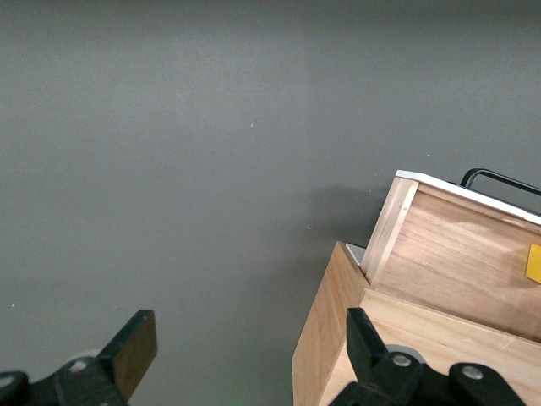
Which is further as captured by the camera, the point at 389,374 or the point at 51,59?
the point at 51,59

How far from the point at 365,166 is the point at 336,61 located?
180mm

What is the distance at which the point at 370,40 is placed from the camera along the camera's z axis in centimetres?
52.7

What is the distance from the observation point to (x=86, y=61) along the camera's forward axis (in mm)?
544

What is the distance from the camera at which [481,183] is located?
56.7 centimetres

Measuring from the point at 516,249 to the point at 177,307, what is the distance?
572 millimetres

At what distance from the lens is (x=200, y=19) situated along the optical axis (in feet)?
1.729

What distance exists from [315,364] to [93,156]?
508mm

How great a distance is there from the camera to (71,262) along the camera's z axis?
615 millimetres

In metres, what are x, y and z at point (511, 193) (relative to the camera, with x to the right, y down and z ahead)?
(0.418, -0.023, 0.569)

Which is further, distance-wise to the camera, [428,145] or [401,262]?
[428,145]

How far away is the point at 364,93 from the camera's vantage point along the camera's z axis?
21.38 inches

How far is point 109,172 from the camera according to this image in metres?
0.580

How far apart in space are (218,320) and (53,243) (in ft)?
1.121

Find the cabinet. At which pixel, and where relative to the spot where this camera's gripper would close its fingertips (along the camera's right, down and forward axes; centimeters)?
[325,347], offset (8.6, 13.9, 30.3)

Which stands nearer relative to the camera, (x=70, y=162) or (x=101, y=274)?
(x=70, y=162)

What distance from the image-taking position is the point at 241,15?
1.721 ft

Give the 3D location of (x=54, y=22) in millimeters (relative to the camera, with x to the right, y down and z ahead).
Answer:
(-359, -303, 534)
